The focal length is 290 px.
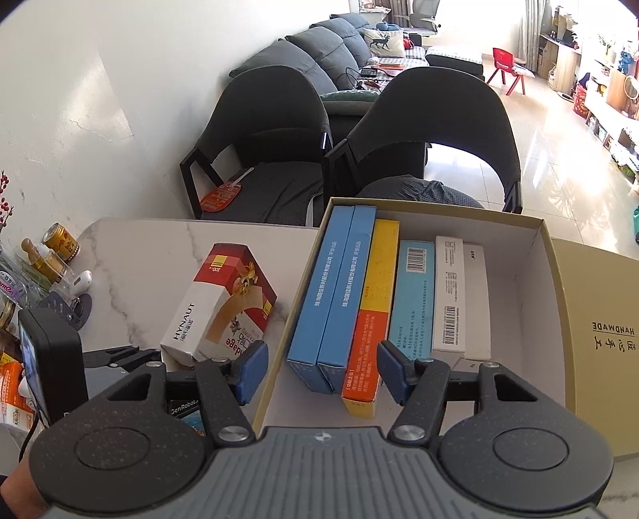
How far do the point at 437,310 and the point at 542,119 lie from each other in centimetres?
307.9

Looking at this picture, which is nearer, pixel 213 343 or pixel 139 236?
pixel 213 343

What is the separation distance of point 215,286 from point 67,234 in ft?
1.824

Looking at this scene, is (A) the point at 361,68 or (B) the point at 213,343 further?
(A) the point at 361,68

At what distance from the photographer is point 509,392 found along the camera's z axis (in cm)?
7.0

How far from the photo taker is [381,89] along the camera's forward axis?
5.209 feet

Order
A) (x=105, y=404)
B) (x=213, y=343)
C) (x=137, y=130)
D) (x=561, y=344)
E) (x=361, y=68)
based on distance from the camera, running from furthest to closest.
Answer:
1. (x=361, y=68)
2. (x=137, y=130)
3. (x=213, y=343)
4. (x=561, y=344)
5. (x=105, y=404)

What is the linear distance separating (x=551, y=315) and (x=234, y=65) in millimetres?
1391

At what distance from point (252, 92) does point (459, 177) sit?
1.255 m

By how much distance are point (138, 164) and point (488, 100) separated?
101.8 cm

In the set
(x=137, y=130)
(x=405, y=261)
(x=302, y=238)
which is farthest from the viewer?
(x=137, y=130)

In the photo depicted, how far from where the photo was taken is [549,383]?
0.199 metres

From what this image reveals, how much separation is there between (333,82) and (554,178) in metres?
1.594

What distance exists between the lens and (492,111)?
61.6 cm

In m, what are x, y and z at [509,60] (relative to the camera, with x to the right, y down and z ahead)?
(1.884, -2.178, 1.956)

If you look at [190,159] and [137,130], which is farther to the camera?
[190,159]

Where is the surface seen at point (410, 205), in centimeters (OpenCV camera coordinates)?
(9.2, -7.4, 29.7)

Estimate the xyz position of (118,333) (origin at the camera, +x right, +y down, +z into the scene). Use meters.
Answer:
(-0.330, 0.091, 0.398)

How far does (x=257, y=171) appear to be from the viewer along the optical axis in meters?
1.107

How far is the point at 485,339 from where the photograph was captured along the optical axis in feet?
0.810

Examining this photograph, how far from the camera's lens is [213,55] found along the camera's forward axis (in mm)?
897

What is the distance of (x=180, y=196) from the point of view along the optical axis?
94.4 centimetres

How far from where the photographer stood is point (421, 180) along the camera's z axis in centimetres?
92.7
